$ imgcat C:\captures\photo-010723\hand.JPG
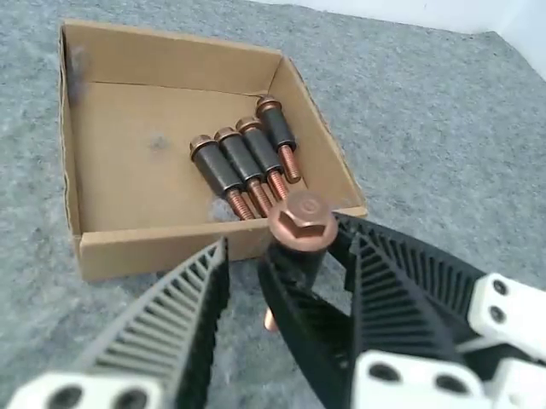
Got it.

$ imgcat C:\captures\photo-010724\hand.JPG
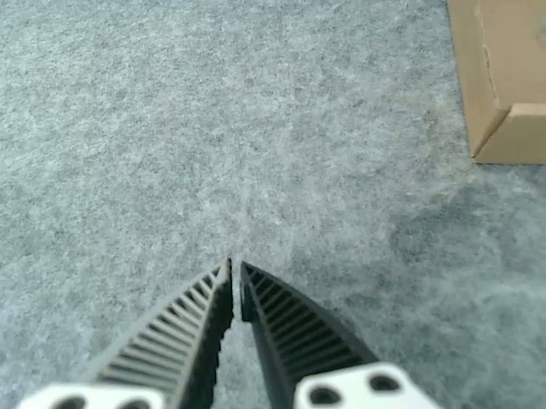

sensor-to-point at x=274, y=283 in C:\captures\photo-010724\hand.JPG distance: 112mm
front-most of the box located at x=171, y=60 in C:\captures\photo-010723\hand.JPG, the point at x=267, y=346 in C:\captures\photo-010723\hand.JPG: the point at x=267, y=346 in C:\captures\photo-010723\hand.JPG
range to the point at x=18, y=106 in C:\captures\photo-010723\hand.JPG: 259mm
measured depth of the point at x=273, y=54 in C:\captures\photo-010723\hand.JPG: 312mm
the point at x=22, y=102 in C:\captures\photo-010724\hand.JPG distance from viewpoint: 204mm
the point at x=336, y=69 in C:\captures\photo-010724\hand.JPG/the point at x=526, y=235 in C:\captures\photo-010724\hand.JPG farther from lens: the point at x=336, y=69 in C:\captures\photo-010724\hand.JPG
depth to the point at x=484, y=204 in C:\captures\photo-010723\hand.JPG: 350mm
